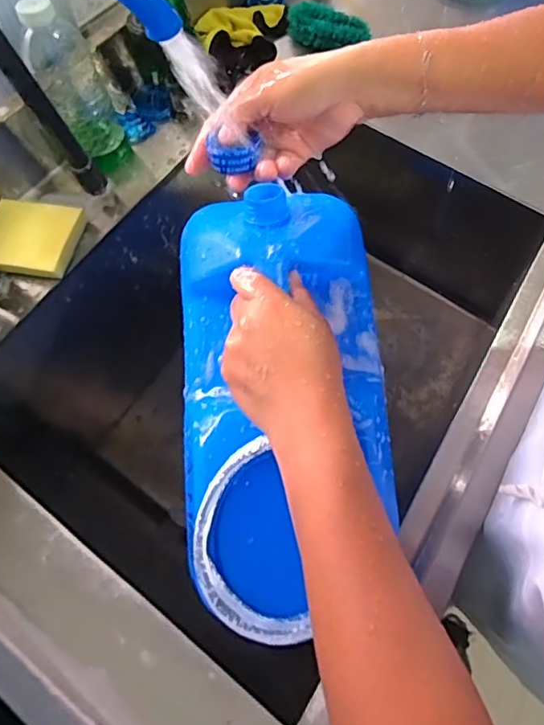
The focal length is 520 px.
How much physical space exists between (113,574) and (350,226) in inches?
13.86

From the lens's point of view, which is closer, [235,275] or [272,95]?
[272,95]

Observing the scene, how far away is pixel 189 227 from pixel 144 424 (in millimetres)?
522

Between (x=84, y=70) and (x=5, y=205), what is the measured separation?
178 millimetres

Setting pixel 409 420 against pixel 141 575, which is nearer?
pixel 141 575

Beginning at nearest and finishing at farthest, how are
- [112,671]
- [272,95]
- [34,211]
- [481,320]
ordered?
[272,95] < [112,671] < [34,211] < [481,320]

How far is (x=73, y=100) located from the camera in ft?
1.826

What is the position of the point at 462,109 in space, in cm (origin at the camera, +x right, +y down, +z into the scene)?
(14.5, -19.4, 34.4)

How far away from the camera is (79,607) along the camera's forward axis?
53.1cm

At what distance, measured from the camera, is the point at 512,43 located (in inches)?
11.79

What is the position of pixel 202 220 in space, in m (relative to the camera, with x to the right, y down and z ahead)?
(-0.058, -0.132, 0.457)

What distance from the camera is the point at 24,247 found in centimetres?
59.9

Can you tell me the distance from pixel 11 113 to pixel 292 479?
0.487 meters

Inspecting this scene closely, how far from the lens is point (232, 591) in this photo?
399 millimetres

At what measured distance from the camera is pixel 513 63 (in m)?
0.303

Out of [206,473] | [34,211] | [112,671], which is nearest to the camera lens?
[206,473]

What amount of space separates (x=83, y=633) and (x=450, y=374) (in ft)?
1.933

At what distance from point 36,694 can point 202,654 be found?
0.120 m

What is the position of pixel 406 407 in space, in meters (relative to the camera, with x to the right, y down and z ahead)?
(0.228, 0.052, 0.883)

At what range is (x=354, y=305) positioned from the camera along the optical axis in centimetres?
46.6

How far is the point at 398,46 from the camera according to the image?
31.2 centimetres

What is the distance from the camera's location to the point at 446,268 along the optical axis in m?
0.899

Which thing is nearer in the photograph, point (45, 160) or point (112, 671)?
point (112, 671)
